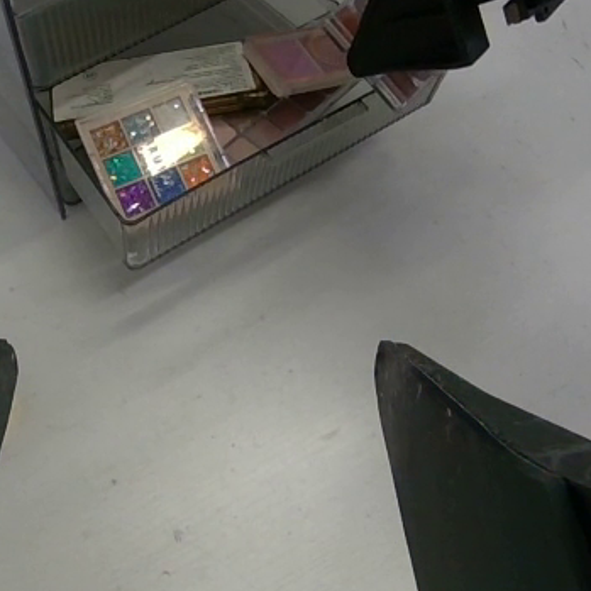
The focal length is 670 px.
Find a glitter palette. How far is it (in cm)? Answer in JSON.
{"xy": [154, 149], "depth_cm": 37.7}
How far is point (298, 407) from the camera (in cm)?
38.9
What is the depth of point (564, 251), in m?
0.449
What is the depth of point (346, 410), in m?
0.389
